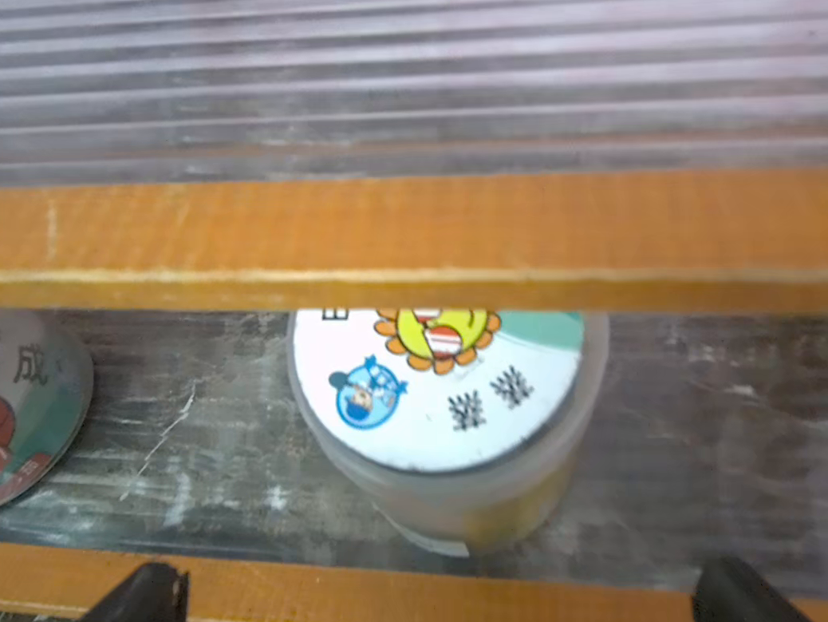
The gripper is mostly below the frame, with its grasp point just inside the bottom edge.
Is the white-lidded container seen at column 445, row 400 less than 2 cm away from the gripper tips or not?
No

